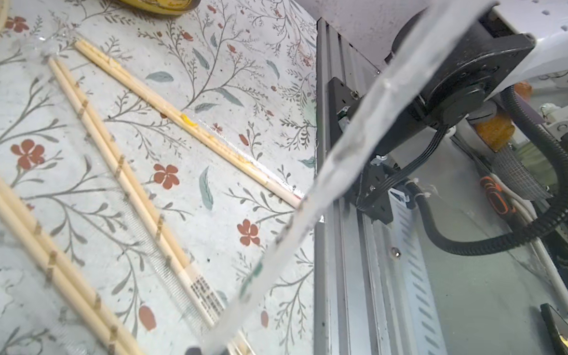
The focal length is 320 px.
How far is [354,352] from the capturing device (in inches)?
8.86

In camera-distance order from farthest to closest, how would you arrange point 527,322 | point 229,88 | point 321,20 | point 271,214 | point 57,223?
point 321,20 > point 527,322 > point 229,88 > point 271,214 > point 57,223

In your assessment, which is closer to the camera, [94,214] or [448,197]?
[94,214]

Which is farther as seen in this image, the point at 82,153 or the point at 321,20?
the point at 321,20

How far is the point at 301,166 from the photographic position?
0.983 feet

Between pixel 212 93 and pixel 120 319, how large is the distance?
0.625 ft

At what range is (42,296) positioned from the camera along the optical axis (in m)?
0.107

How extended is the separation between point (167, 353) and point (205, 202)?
82mm

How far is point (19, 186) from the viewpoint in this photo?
0.119m

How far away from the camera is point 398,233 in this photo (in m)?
0.354

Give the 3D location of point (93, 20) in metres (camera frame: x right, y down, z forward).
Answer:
(-0.137, -0.107, 0.210)

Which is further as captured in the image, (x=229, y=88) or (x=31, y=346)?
(x=229, y=88)

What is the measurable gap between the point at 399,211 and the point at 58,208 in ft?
1.104

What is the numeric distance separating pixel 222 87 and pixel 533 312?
46.8cm

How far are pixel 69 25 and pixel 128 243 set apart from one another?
0.490 ft

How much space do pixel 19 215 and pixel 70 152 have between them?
4.1cm

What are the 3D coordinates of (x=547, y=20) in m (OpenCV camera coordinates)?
(0.207, -0.120, 0.317)

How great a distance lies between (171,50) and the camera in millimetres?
260

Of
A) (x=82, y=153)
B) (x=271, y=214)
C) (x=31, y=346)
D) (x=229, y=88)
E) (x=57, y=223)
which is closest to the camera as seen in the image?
(x=31, y=346)

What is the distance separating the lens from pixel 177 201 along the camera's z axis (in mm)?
176

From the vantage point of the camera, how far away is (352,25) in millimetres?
631

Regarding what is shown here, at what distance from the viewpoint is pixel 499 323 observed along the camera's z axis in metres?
0.397

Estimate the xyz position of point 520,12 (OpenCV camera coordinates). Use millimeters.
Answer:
(190, -128, 319)
